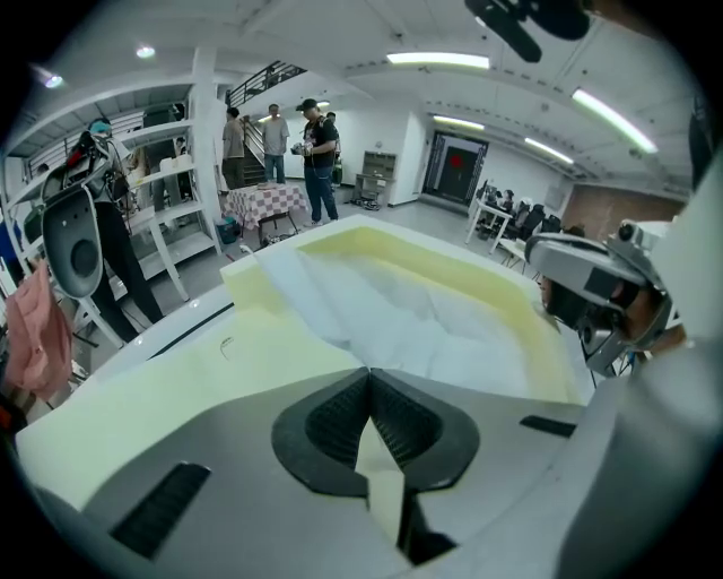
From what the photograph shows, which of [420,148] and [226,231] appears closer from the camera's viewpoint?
[226,231]

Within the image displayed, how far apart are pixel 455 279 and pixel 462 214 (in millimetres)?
6118

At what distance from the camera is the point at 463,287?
0.752 feet

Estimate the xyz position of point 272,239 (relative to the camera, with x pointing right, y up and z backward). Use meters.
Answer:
(-0.994, 0.524, -1.661)

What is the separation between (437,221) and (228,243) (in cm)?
413.6

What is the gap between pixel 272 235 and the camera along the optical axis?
6.817ft

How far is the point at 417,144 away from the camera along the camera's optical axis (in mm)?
3660

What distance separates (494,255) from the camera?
9.163ft

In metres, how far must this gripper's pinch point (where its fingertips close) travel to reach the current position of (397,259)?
0.186

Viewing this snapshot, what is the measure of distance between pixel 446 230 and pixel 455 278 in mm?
3692

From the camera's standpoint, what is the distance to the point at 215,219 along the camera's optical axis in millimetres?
1577

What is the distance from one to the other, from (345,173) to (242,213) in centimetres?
349.1

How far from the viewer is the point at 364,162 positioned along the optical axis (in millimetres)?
3689

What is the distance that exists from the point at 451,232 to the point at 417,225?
75.6 centimetres

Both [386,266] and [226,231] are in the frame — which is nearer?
[386,266]

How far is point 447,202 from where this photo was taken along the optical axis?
5273mm

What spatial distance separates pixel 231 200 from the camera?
1524 millimetres

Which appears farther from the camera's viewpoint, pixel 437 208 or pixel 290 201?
pixel 437 208

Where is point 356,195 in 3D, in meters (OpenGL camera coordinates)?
(-0.234, 2.353, -4.001)

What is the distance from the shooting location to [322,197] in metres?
2.166

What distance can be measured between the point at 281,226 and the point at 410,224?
2.357 metres

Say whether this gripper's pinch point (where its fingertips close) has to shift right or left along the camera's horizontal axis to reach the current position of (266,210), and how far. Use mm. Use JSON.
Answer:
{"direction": "left", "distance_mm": 1012}

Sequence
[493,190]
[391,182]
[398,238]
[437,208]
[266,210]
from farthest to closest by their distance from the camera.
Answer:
1. [437,208]
2. [391,182]
3. [493,190]
4. [266,210]
5. [398,238]

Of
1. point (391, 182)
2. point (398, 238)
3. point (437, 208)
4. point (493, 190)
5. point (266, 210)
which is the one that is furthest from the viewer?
point (437, 208)

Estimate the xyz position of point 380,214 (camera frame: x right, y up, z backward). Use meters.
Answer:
(0.307, 1.568, -3.453)

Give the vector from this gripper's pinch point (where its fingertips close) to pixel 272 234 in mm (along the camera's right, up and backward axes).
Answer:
(-1270, 780, -1990)
